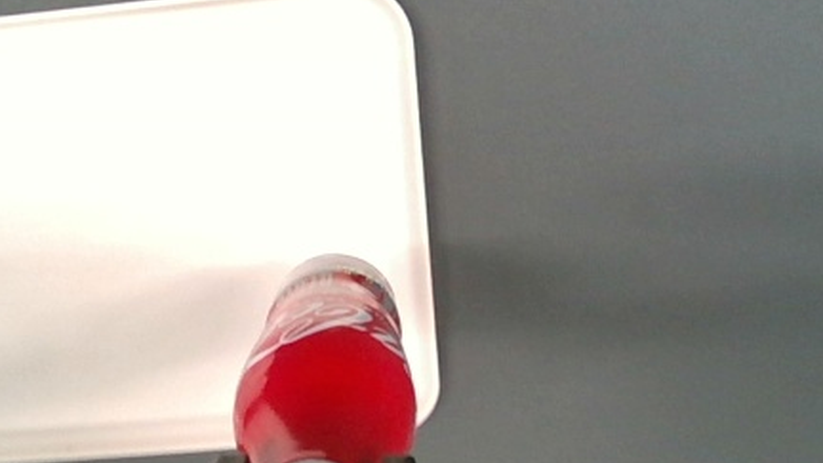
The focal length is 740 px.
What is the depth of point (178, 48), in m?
0.401
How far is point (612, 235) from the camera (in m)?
0.429
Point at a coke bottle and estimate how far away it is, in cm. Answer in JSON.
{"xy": [326, 397], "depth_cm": 18.2}
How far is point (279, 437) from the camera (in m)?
0.171
